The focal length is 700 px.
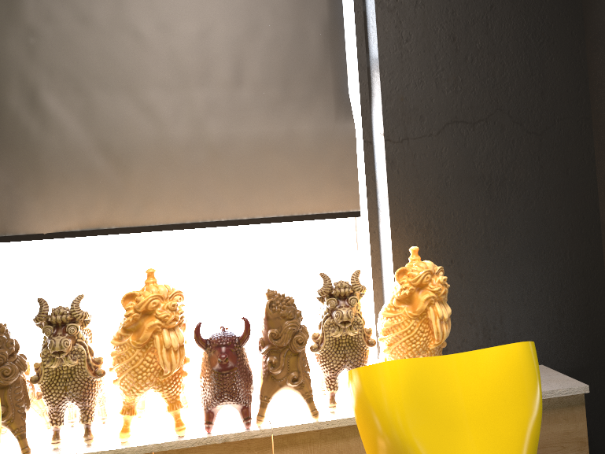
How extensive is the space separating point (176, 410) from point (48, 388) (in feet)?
1.58

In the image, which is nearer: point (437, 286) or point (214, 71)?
point (437, 286)

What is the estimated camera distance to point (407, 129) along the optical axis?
3.29 metres

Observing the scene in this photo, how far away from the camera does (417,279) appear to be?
2.80 m

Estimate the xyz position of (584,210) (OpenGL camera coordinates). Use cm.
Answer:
(142, 8, -346)

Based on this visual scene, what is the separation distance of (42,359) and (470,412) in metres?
1.56

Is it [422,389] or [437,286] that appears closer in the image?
[422,389]

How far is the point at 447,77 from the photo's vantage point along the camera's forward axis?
332 cm

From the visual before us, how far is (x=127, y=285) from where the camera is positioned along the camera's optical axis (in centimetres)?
359

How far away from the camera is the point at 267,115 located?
340 centimetres

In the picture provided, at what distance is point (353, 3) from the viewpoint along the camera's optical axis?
345 centimetres

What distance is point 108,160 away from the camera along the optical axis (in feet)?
10.7

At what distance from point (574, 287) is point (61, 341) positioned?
7.84ft

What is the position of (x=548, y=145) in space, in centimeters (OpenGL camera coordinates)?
(123, 40, -342)

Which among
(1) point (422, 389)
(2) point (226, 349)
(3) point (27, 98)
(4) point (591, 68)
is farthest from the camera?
(4) point (591, 68)

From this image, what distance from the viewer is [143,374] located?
268 centimetres

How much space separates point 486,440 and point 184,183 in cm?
182

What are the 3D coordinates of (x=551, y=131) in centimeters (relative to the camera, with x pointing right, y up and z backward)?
(125, 48, -342)

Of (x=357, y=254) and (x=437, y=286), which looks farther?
(x=357, y=254)

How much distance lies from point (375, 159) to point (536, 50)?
0.98m

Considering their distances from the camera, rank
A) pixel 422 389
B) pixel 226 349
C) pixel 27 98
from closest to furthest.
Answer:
pixel 422 389 → pixel 226 349 → pixel 27 98

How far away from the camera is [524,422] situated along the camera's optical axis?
2.24 metres

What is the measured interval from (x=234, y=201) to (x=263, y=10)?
3.14ft
